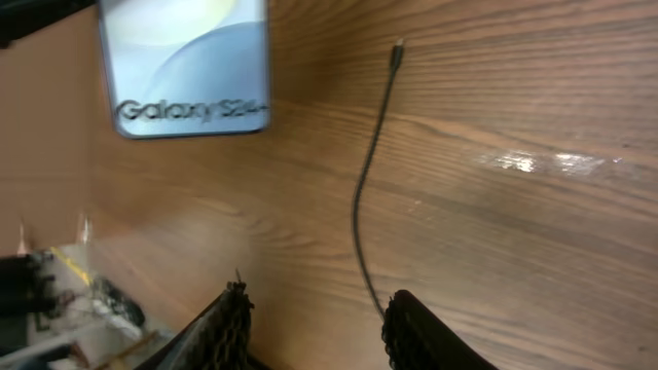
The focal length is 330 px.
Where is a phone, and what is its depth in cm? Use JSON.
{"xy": [186, 58], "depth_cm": 15.9}
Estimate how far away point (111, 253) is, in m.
0.687
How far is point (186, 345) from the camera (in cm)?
6.2
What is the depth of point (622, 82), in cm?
25.0
